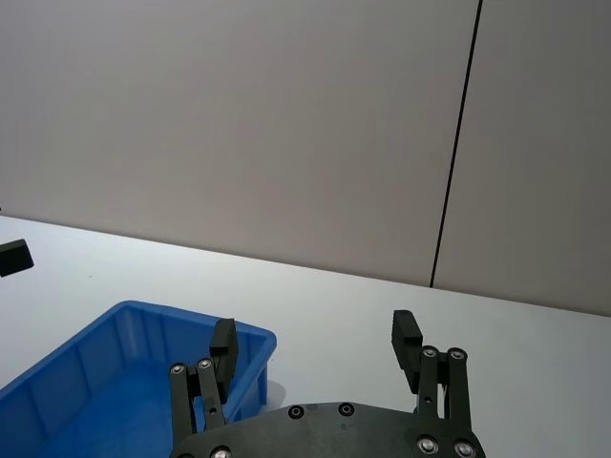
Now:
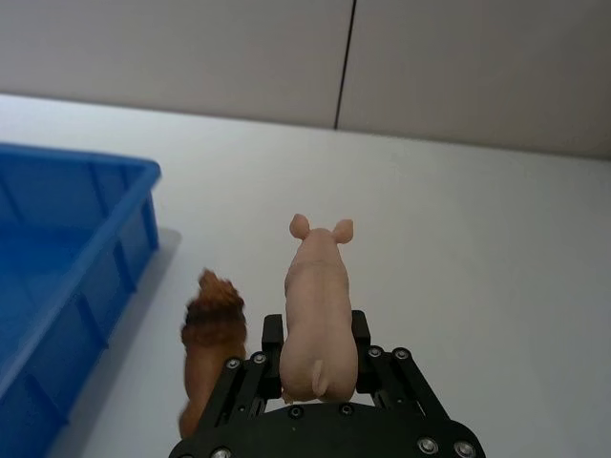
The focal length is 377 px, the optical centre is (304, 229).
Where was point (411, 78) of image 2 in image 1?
[505, 248]
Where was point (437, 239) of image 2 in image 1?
[534, 427]
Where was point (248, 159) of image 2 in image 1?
[348, 317]
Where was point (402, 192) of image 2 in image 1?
[495, 365]
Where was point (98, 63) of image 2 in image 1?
[236, 225]
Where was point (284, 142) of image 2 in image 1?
[381, 300]
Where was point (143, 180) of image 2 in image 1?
[263, 351]
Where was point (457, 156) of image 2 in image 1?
[560, 326]
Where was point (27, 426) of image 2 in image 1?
out of view
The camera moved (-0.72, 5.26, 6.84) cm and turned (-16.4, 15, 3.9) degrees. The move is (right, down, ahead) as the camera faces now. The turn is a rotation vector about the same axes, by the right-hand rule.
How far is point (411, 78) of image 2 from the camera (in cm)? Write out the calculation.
Match in image 1: (505, 248)
Lens distortion: small
With the camera's turn undone = (505, 248) rotated by (16.4, -15, -3.9) degrees = (392, 132)
Shift in y = 132 − 78 = 54 px
Pixels from centre = 132 − 229 = -97 px
Depth = (focal length × move down − pixels from centre × move ahead) ÷ shift = (377 × 5.26 − (-97) × 6.84) ÷ 54 = (1983.02 − (-663.48)) ÷ 54 = 2646.5 ÷ 54 = 49.0 cm
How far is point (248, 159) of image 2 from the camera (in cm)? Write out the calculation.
Match in image 1: (348, 317)
Lens distortion: small
With the camera's turn undone = (348, 317) rotated by (16.4, -15, -3.9) degrees = (250, 207)
Shift in y = 207 − 159 = 48 px
Pixels from centre = 207 − 229 = -22 px
Depth = (focal length × move down − pixels from centre × move ahead) ÷ shift = (377 × 5.26 − (-22) × 6.84) ÷ 48 = (1983.02 − (-150.48)) ÷ 48 = 2133.5 ÷ 48 = 44.4 cm
